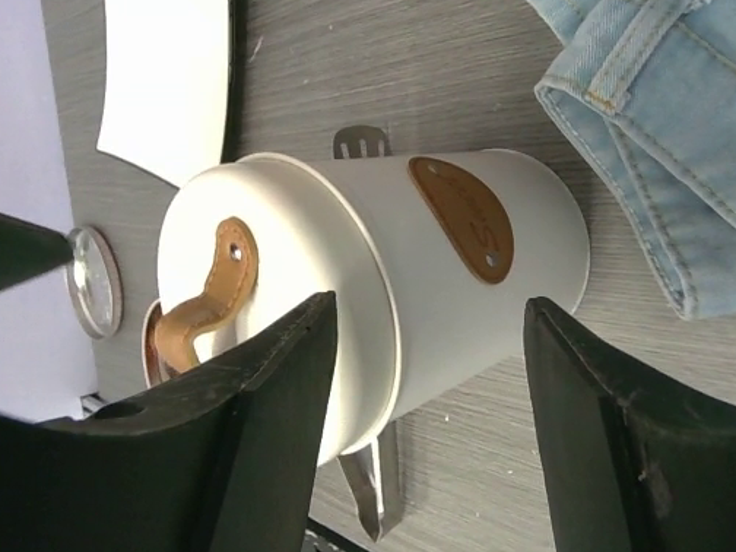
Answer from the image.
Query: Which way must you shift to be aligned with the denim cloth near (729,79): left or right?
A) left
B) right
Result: B
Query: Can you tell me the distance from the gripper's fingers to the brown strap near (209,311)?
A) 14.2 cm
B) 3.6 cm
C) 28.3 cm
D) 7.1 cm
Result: D
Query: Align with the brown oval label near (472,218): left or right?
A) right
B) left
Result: A
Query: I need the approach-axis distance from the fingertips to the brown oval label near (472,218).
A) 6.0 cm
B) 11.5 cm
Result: A
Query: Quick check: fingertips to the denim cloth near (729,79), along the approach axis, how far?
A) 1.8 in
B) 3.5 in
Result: B
